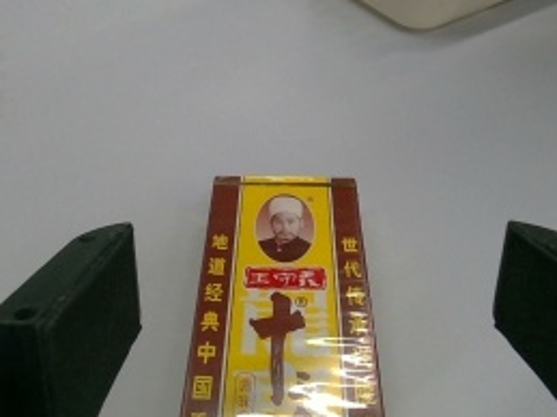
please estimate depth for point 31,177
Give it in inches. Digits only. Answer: 8.8
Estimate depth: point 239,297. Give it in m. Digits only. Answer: 0.155
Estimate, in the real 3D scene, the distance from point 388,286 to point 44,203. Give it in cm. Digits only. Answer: 15.8
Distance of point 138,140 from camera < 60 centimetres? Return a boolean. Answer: True
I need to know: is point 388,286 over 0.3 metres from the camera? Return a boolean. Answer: False
